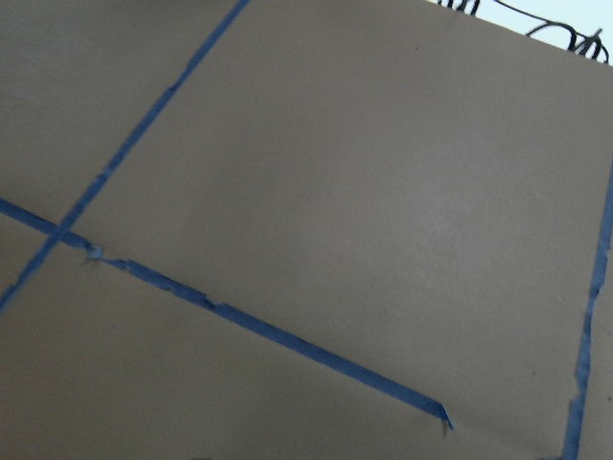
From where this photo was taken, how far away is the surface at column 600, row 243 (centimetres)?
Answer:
About 33.1 centimetres.
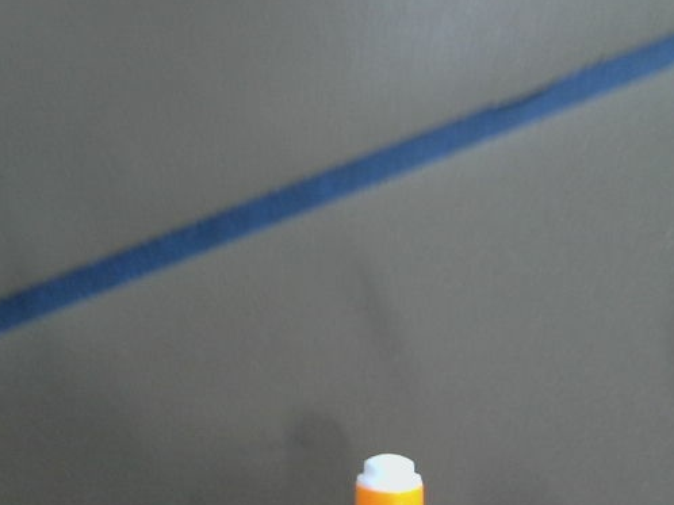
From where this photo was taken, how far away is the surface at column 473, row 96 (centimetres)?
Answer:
About 19.8 centimetres.
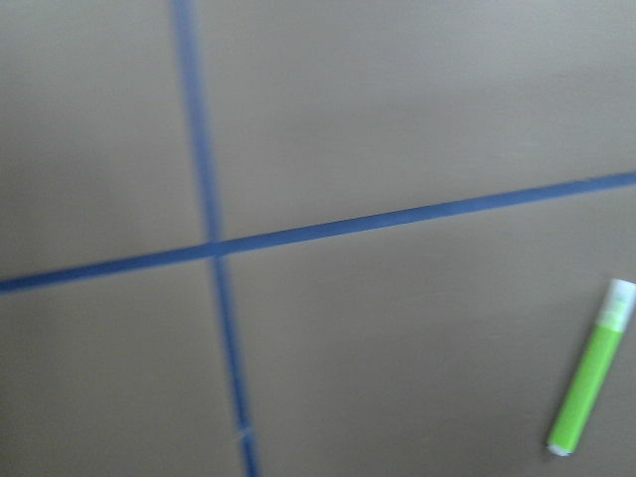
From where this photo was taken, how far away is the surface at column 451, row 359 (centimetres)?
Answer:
About 34.9 centimetres.
